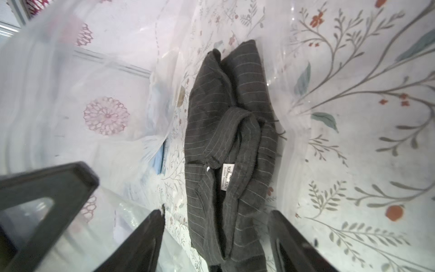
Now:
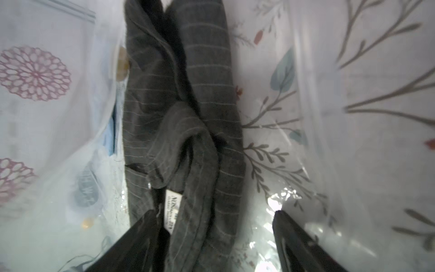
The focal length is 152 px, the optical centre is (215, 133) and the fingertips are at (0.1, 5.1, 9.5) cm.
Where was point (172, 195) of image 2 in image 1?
[227, 166]
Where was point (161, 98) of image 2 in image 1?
[219, 107]
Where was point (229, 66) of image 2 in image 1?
[264, 82]
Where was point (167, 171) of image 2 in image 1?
[223, 153]
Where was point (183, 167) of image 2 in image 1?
[235, 146]
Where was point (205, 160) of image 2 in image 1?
[251, 134]
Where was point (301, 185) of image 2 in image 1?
[321, 145]
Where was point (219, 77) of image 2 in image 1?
[258, 87]
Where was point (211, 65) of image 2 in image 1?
[254, 82]
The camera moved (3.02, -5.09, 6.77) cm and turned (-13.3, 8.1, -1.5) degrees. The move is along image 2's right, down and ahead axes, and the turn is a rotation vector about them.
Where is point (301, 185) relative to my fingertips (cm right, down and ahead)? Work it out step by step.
Same point in image 1: (321, 145)
Lens distortion: small
Without the rotation = (321, 145) rotated by (13.3, -8.1, 1.5) degrees = (292, 112)
Shift in y = 112 - 185 = -73 px
Pixels from centre = 112 - 133 = -21 px
Depth = (focal length * move down - pixels from centre * move ahead) / shift = (152 * (-5.09) - (-21) * 6.77) / (-73) = (-773.68 - (-142.17)) / (-73) = -631.51 / (-73) = 8.7 cm
Right of the camera ≈ 4.9 cm
Down from the camera ≈ 2.8 cm
Offset = (right, down, depth) - fingertips = (4.9, 2.8, 8.7) - (0.1, 5.1, 9.5) = (4.8, -2.3, -0.8) cm
Would the fingertips close on that exact spot? no
